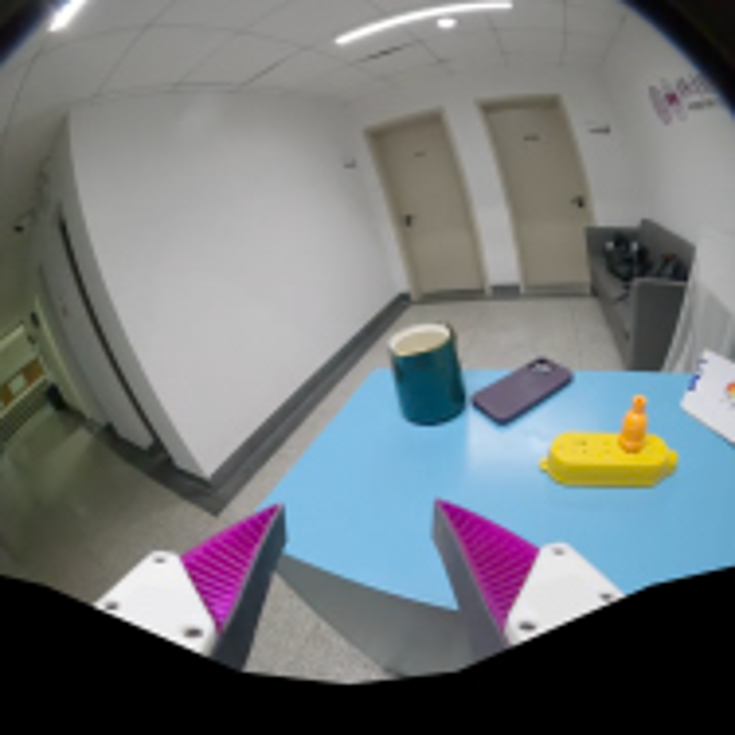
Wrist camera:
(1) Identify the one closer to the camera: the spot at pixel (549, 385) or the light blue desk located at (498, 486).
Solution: The light blue desk located at (498, 486).
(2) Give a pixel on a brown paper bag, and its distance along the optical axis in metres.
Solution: Not visible.
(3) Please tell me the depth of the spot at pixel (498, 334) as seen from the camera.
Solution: About 2.62m.
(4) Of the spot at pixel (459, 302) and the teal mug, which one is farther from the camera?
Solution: The spot at pixel (459, 302).
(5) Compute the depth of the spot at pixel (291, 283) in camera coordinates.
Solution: About 2.44m.
